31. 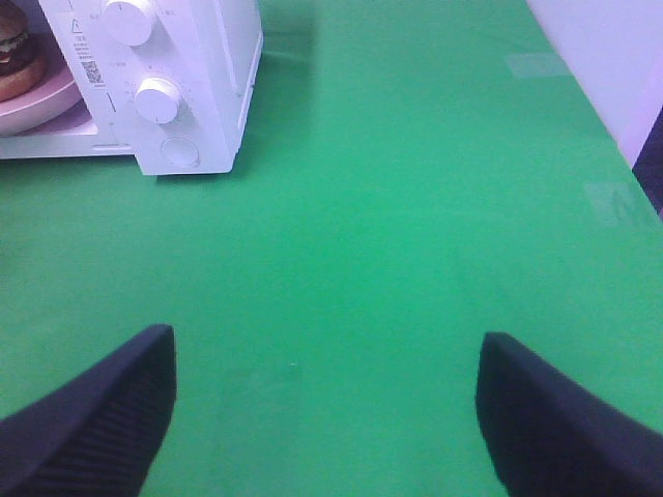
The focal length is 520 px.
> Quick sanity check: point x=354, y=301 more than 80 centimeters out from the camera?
no
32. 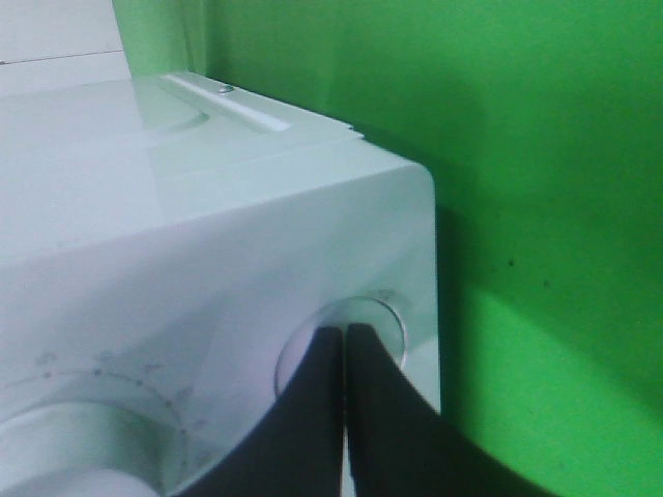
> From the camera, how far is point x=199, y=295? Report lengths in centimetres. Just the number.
10.1
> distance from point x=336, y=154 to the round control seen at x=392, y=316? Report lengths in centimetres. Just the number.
4.2
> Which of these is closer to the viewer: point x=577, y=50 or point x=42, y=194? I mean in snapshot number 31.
point x=42, y=194
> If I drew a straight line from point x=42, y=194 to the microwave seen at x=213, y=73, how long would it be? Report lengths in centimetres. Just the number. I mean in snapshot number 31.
22.5
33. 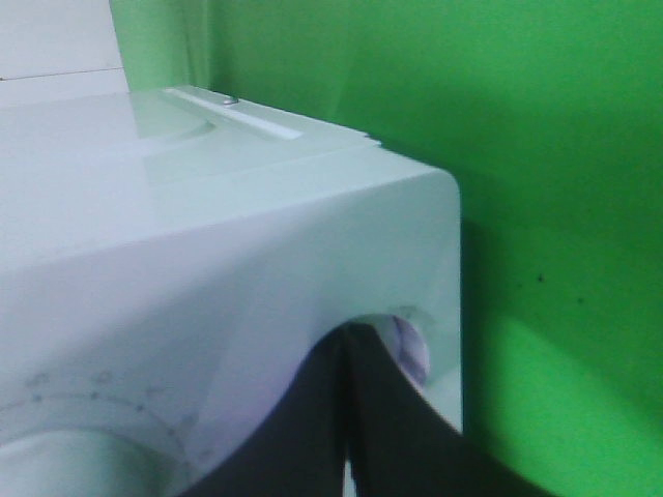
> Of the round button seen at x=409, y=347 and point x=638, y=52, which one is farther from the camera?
round button seen at x=409, y=347
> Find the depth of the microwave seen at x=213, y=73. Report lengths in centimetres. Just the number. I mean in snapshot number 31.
45.6
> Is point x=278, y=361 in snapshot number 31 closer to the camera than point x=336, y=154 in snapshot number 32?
no
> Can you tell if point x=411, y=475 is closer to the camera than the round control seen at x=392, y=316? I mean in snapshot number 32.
yes
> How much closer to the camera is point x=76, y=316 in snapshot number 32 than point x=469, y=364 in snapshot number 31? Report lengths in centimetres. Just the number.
27.9
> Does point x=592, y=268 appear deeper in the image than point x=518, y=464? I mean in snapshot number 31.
yes
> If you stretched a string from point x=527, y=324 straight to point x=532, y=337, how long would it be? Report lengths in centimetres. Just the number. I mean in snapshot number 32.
0.3
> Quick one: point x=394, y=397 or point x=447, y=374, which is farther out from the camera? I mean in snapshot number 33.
point x=447, y=374
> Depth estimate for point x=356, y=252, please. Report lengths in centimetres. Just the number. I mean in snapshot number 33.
10.6
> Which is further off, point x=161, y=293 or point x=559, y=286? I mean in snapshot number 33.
point x=559, y=286
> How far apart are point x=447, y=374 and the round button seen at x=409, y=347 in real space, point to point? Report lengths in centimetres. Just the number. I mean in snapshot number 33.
1.3
